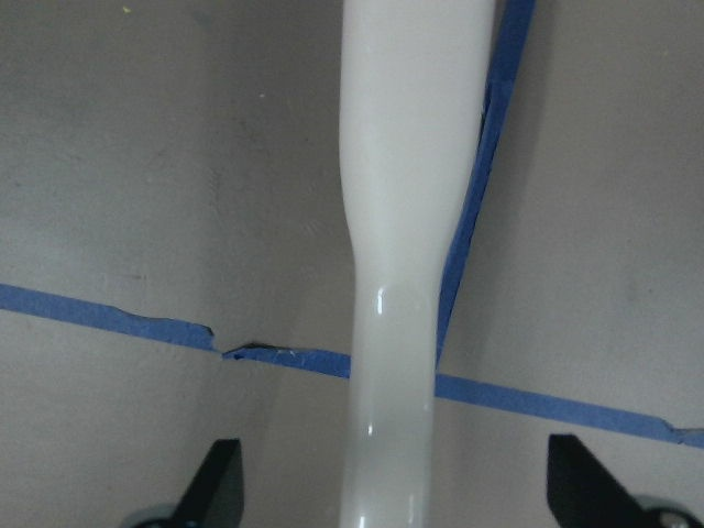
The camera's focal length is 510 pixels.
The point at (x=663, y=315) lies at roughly 203 mm from the camera.
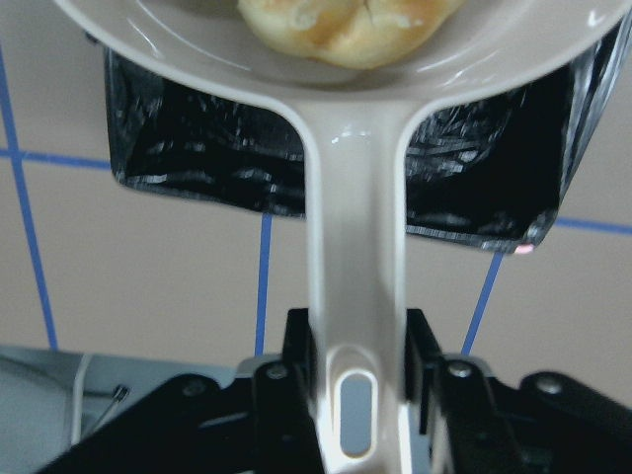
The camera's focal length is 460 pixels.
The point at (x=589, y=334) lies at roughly 501 mm from the camera.
